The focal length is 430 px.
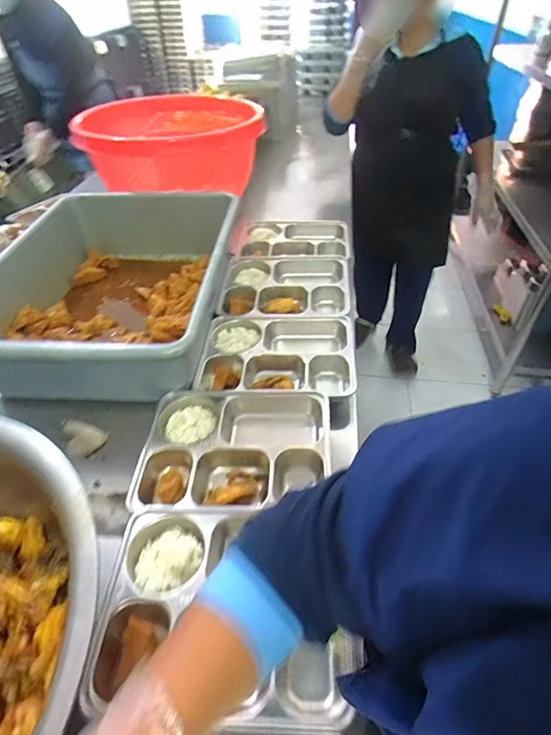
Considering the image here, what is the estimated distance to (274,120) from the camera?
2393mm

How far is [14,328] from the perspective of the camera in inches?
35.30

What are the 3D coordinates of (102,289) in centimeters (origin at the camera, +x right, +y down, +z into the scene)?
(-45.5, -20.5, 112.8)

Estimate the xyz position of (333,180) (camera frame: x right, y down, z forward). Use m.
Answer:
(0.288, -0.926, 2.119)

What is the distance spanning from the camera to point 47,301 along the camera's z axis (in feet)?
3.593

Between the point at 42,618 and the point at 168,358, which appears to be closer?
the point at 42,618

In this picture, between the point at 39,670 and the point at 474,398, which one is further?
the point at 474,398

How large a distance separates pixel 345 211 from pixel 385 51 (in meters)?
0.758

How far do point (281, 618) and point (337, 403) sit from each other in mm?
488

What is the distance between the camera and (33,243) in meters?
1.015

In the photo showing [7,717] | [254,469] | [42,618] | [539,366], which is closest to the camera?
[7,717]

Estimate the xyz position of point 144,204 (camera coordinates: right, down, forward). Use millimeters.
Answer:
(-376, -471, 1236)

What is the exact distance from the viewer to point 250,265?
1122 millimetres

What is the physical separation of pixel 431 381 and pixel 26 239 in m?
2.286

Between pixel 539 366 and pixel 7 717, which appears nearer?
pixel 7 717

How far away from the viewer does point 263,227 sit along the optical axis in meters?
1.319

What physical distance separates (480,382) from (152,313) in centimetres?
220.2

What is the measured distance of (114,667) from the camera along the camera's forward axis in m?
0.469

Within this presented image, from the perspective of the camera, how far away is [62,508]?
1.578 feet

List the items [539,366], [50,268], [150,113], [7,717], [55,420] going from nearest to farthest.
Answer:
[7,717], [55,420], [50,268], [150,113], [539,366]

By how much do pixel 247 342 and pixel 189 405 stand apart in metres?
0.211

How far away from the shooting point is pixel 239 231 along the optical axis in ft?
4.147

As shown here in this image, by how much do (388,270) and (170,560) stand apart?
229.8cm
